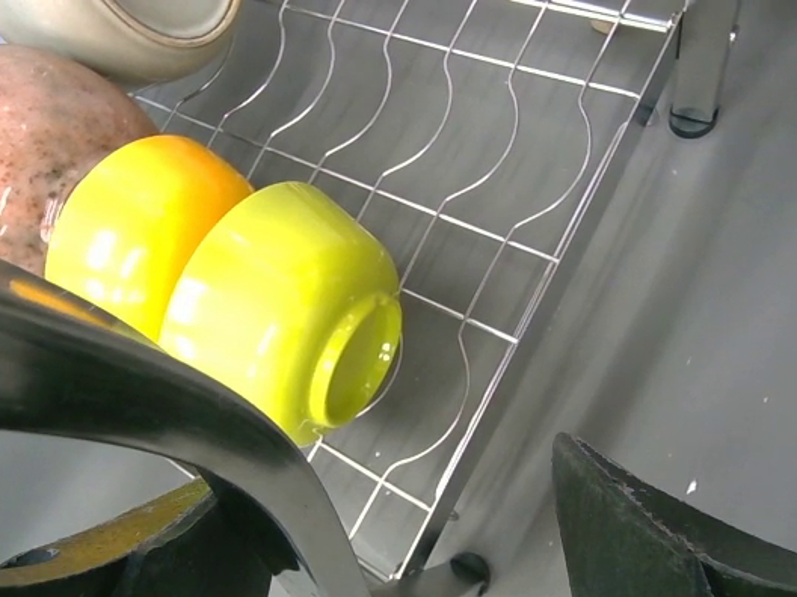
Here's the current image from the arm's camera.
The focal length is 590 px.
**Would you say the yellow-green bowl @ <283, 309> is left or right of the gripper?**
Left

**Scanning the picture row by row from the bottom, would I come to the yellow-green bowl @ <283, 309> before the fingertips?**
No

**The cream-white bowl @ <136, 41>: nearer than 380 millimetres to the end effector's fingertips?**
Yes

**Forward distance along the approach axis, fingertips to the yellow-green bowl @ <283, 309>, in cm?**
5.8 centimetres

